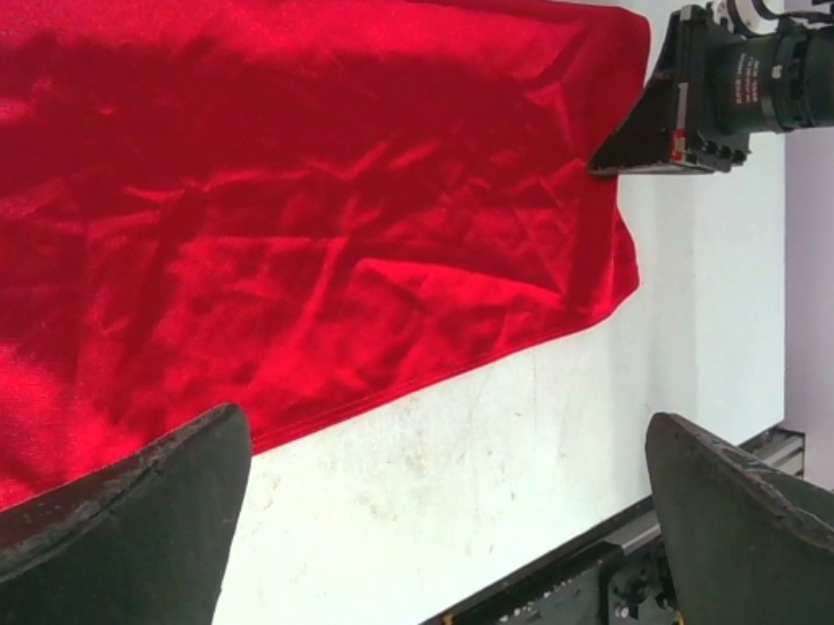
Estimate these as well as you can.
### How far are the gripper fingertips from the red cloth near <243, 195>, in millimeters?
235

